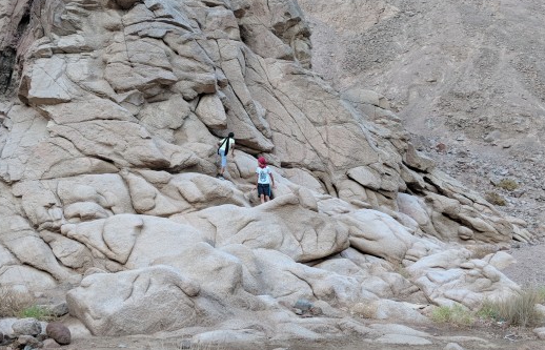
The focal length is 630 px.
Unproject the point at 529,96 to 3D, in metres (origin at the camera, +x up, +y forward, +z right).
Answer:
(5.42, 43.29, 17.65)

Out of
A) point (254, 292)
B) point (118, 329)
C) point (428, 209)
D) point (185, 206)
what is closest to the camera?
point (118, 329)

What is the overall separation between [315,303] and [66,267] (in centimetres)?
535

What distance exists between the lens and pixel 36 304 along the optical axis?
10.4 m

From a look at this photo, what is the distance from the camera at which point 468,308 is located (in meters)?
12.8

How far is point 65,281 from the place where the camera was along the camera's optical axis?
41.7 ft

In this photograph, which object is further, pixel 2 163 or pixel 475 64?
pixel 475 64

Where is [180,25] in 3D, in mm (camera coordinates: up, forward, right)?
(4751, 19808, -2928)

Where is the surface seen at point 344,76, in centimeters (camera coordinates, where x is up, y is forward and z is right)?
(838, 5310, 610)

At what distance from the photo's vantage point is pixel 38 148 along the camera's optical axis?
621 inches

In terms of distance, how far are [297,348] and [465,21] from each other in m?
49.4

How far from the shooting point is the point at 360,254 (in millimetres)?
16433

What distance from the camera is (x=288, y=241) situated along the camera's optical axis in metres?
14.8

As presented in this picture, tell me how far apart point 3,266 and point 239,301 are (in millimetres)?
5794

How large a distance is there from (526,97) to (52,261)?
124ft

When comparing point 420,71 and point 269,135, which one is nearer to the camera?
point 269,135

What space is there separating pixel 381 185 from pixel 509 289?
350 inches

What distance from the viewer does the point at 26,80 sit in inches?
673

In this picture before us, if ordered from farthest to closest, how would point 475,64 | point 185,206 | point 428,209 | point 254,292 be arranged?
point 475,64 > point 428,209 > point 185,206 > point 254,292

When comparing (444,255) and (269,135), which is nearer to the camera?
(444,255)

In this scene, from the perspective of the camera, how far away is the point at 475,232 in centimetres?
2308

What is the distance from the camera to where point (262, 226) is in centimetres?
1487

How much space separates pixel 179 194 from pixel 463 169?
21966mm
